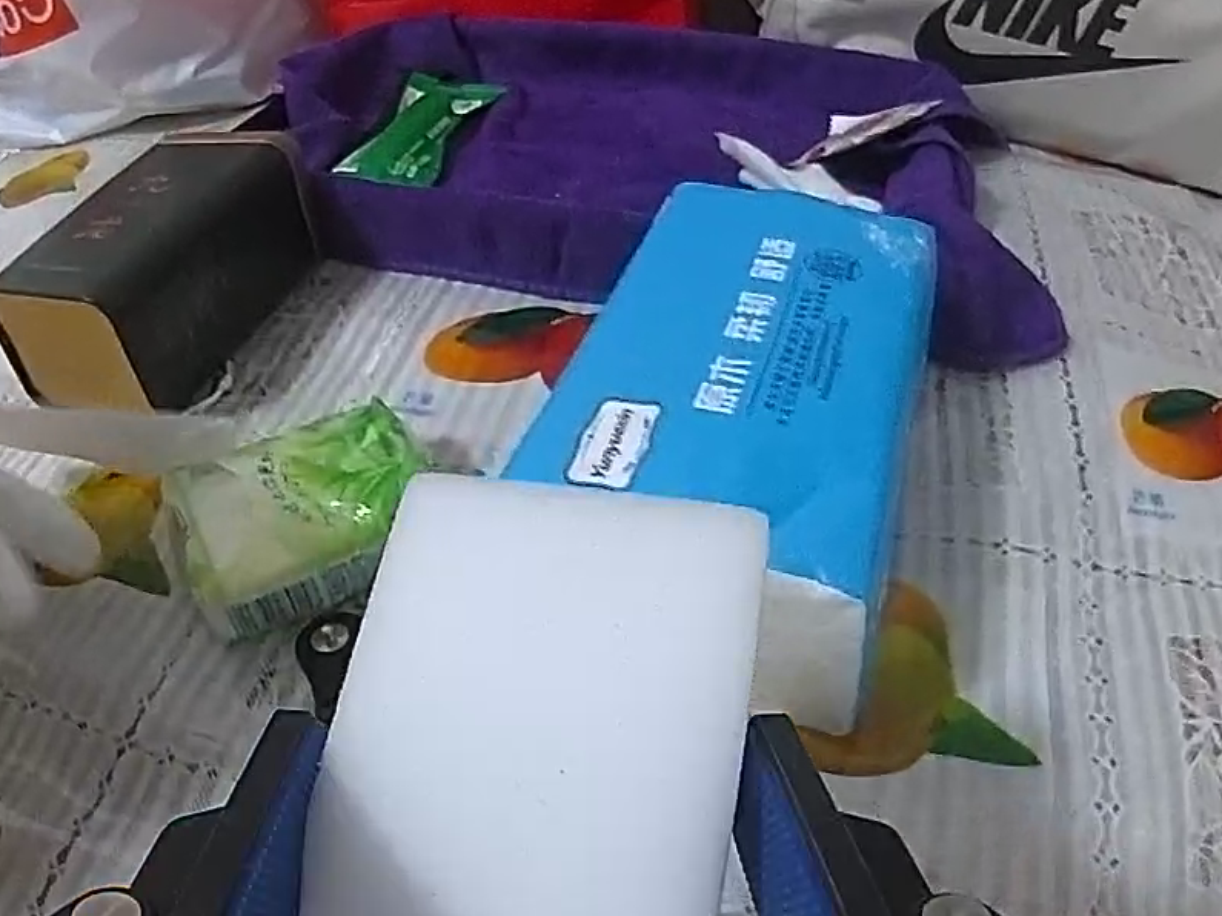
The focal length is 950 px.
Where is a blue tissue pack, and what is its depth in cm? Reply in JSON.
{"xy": [755, 352], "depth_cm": 22.6}
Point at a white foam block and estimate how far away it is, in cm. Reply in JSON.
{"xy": [532, 761], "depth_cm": 10.4}
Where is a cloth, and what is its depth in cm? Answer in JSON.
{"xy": [627, 123], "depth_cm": 45.3}
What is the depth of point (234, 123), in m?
0.54
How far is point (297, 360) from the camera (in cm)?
34.8
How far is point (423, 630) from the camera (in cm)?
11.7
